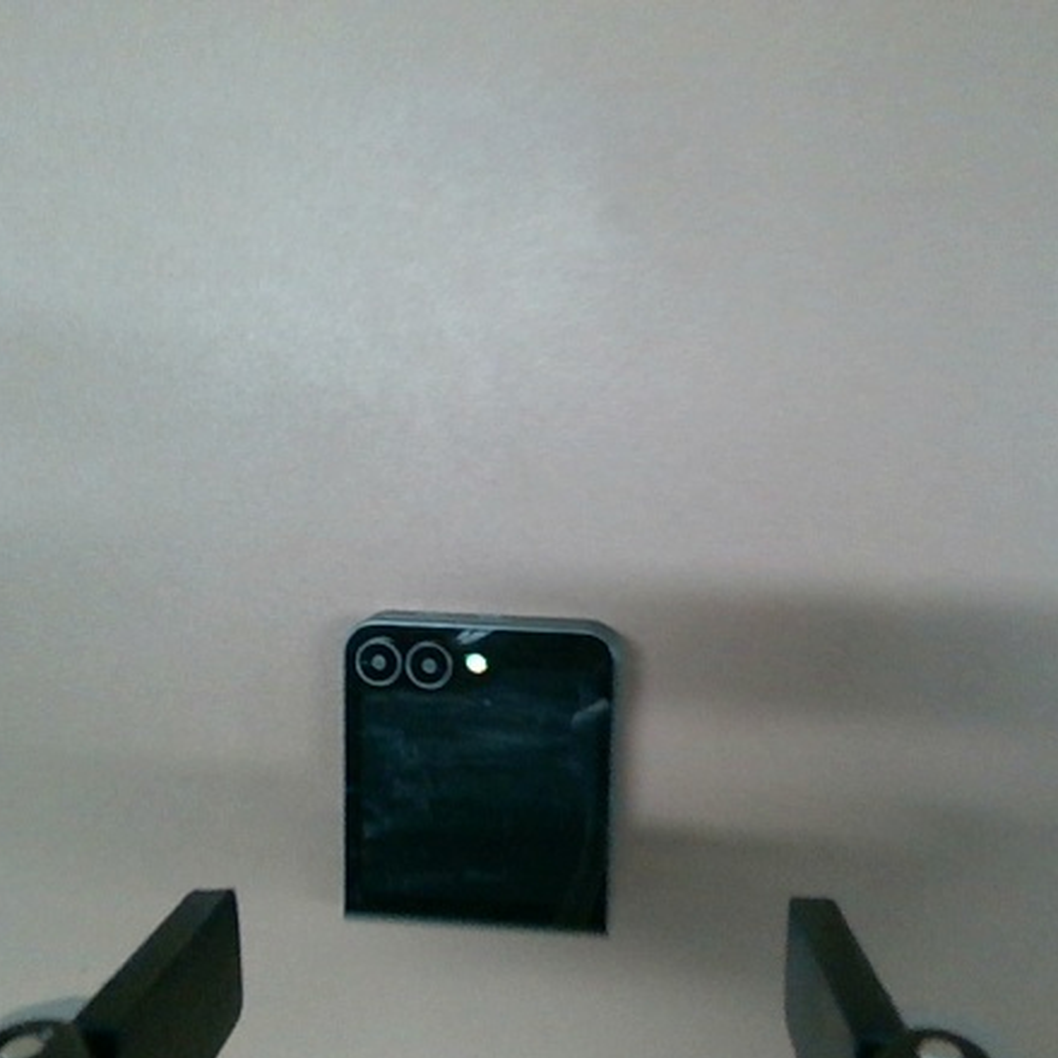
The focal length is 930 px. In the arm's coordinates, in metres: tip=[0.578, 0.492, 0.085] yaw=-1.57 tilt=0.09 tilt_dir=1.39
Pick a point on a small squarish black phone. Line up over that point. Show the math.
Small squarish black phone: pixel (479, 775)
Going straight down, the gripper lands at: (564, 785)
Error right in the image: about -0.022 m
Error up in the image: about 0.003 m
Image right, in the arm's axes = (cos(yaw), sin(yaw)) = (cos(-1.57), sin(-1.57)) = (0.001, -1.000)
Image up, in the arm's axes = (-sin(yaw), cos(yaw)) = (1.000, 0.001)
Move = error right * image right + error up * image up = -0.022 * (0.001, -1.000) + 0.003 * (1.000, 0.001) = (0.003, 0.022) m
Target = tip + move = (0.578, 0.492) + (0.003, 0.022) = (0.581, 0.514) m
Distance to move = sqrt(0.003^2 + 0.022^2) = 0.022 m
Lined up to begin with (within 0.02 m)? 0.022 >= 0.02, so no
